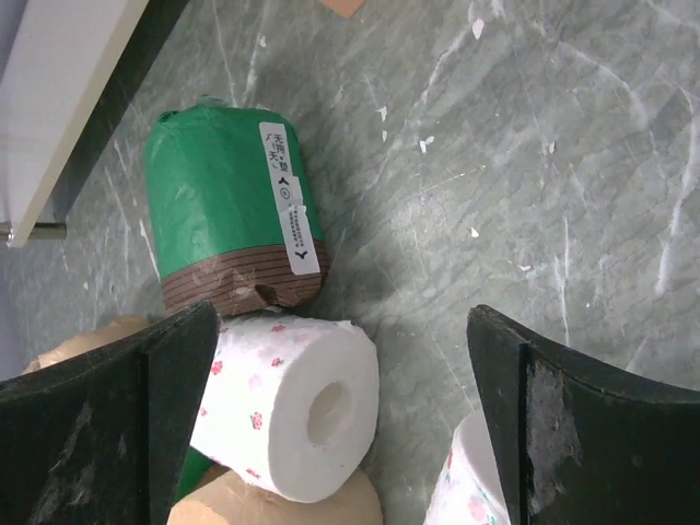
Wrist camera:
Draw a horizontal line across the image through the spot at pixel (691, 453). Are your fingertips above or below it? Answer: In the image, the fingertips are above the spot at pixel (691, 453).
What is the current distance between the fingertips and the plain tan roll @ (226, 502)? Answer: The plain tan roll @ (226, 502) is 7.4 in away.
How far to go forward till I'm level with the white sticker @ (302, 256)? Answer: About 3.7 in.
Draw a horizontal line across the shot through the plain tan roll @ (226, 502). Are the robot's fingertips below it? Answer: No.
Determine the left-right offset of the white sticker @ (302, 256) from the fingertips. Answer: From here, 1.3 in to the left.
